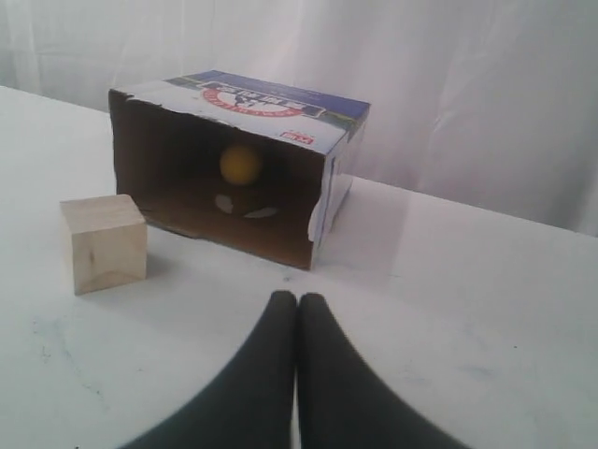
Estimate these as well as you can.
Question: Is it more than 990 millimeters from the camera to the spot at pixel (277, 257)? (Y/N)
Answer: N

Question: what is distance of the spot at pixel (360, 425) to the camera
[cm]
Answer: Around 6.4 centimeters

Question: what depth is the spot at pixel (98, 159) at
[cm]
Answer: Around 63.9 centimeters

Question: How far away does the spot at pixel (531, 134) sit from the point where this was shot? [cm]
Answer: Around 70.1 centimeters

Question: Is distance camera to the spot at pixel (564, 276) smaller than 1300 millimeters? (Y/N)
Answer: Y

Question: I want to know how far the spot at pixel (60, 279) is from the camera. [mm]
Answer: Around 413 millimeters

